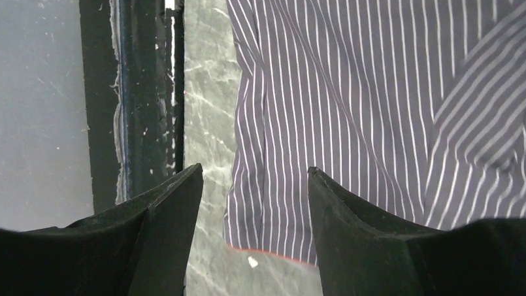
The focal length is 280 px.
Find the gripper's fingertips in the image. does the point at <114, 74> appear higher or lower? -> Higher.
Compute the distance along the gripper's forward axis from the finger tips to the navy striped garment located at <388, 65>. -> Roughly 7.2 centimeters.
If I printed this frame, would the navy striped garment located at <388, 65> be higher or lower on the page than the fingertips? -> Higher.
